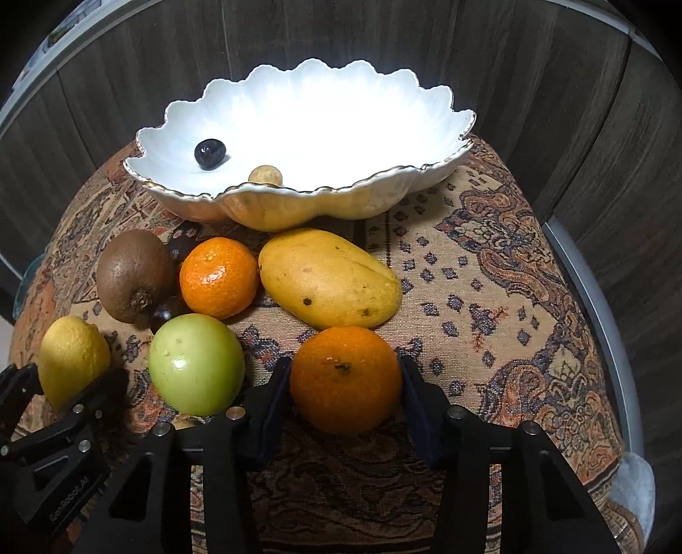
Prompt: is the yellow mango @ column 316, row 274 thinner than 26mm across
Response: No

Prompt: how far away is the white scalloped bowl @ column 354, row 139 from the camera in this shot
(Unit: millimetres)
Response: ~228mm

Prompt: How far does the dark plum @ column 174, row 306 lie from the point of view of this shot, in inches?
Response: ~4.7in

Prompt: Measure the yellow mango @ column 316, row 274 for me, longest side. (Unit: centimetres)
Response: ~7.2cm

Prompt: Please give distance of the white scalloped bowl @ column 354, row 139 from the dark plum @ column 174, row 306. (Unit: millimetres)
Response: ~217mm

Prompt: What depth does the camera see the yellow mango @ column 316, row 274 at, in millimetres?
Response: ~117mm

